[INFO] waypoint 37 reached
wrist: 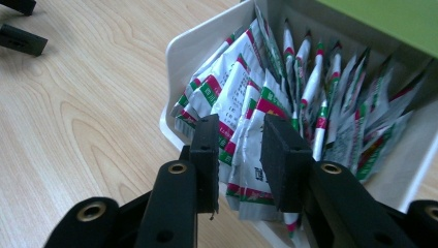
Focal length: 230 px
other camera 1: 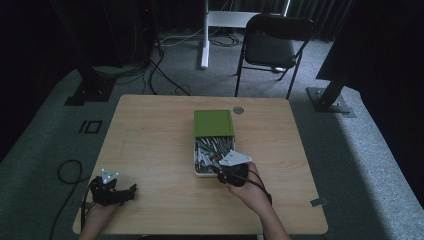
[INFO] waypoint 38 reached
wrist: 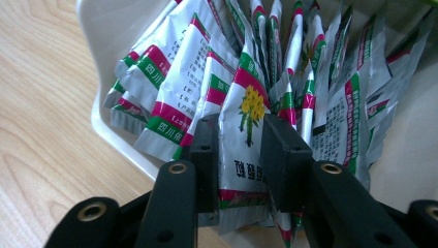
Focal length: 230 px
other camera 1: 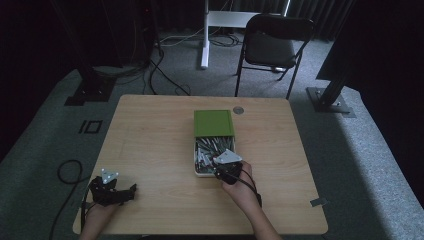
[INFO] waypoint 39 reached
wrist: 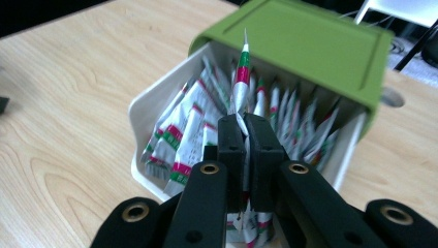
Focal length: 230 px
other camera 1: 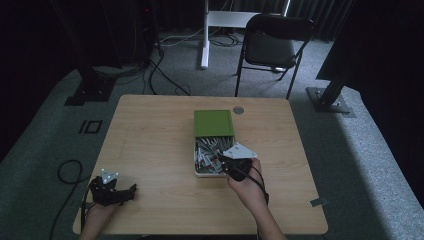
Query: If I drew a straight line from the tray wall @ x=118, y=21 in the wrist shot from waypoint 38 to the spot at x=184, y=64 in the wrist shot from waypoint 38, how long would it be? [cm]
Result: I get 3.5 cm.
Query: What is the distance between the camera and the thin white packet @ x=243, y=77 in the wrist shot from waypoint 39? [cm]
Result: 14.1 cm from the camera.
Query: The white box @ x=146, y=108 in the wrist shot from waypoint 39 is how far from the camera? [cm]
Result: Around 16.5 cm.
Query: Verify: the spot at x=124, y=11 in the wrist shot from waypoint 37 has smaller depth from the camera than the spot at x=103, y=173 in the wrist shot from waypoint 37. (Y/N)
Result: N
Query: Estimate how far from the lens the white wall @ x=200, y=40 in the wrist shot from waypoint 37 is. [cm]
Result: 14.7 cm from the camera.
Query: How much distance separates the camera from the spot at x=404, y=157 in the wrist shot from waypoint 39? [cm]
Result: Approximately 28.1 cm.
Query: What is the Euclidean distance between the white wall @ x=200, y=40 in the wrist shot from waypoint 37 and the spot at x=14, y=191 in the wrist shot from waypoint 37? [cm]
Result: The distance is about 19.2 cm.
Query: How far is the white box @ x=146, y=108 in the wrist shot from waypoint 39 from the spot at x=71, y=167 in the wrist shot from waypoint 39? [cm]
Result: I get 13.7 cm.
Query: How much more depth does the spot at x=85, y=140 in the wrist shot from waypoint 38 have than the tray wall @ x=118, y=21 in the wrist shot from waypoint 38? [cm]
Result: Around 6.7 cm deeper.
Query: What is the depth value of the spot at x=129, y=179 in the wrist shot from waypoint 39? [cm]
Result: Depth: 23.3 cm.
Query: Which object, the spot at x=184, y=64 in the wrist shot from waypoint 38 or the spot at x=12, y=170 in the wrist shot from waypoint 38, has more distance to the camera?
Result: That's the spot at x=12, y=170 in the wrist shot from waypoint 38.
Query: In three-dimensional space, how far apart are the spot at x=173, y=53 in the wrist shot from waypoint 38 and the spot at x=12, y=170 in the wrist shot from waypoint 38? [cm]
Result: Estimated: 14.1 cm.
